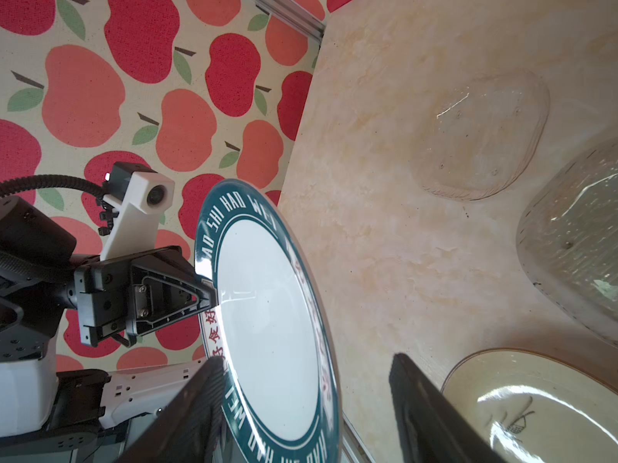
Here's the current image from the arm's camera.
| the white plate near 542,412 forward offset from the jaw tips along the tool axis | 6.9 cm |
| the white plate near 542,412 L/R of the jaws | right |
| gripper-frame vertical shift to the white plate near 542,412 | 15.7 cm down |
